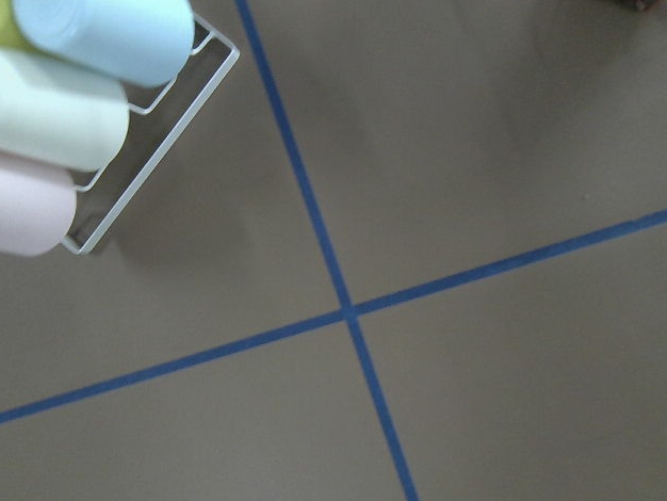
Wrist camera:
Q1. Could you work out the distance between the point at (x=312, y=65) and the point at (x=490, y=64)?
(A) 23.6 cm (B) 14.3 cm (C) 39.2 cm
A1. B

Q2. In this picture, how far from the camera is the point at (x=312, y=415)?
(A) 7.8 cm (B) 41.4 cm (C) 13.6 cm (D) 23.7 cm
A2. B

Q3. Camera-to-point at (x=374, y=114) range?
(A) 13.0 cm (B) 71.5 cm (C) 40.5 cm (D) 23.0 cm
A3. C

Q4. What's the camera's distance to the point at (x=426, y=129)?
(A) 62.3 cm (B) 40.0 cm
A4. B

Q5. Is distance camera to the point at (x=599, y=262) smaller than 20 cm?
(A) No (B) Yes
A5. A

